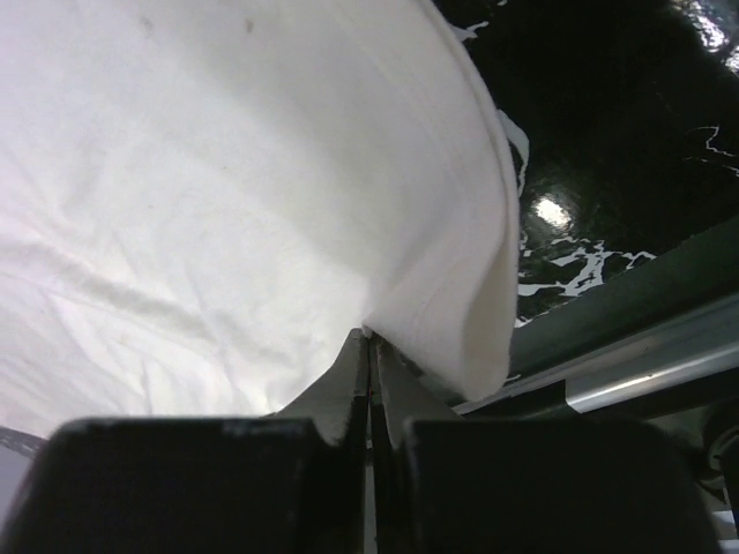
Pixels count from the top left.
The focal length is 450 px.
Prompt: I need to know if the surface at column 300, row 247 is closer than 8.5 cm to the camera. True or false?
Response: false

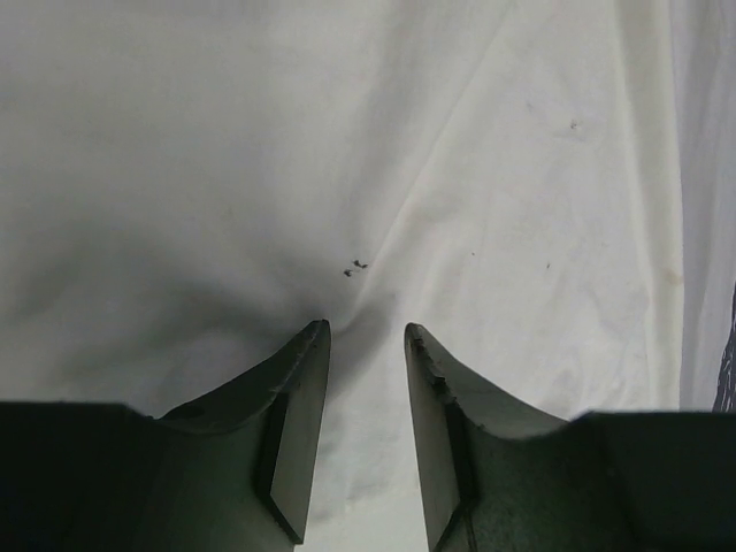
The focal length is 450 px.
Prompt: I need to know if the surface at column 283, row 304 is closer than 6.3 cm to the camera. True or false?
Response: false

